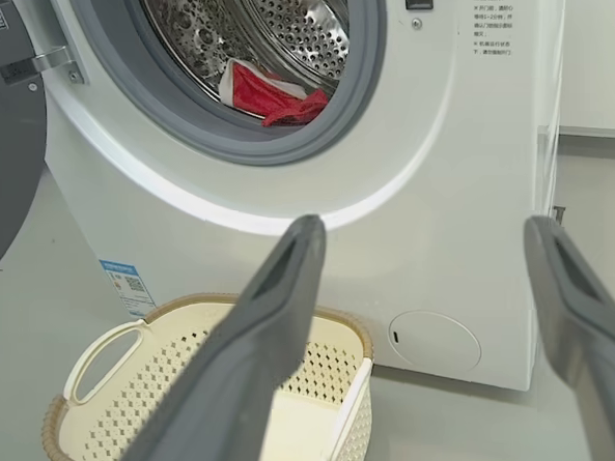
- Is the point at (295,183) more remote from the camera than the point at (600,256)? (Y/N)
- N
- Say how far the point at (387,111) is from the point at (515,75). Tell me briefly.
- 116 millimeters
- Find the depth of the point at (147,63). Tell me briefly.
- The camera is 545 millimeters from the point at (147,63).
